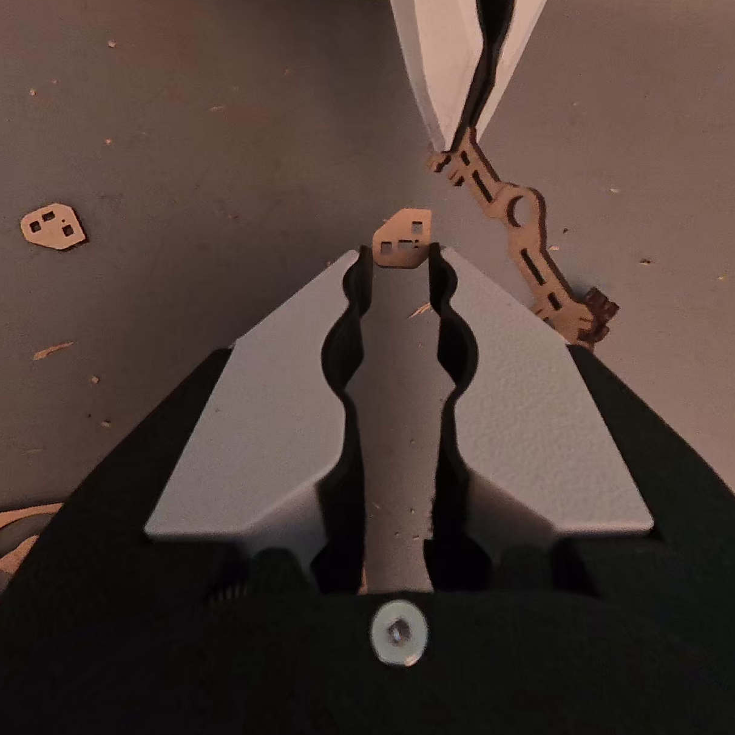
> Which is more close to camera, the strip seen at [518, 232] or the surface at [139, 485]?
The surface at [139, 485].
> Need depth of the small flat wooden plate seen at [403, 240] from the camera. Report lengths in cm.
15.2 cm.
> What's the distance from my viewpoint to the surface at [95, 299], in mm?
188 mm.
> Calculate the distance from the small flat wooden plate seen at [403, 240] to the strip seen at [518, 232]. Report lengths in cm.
4.5 cm.
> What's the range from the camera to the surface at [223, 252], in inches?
7.5 in.
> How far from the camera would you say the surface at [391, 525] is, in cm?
17.9 cm.
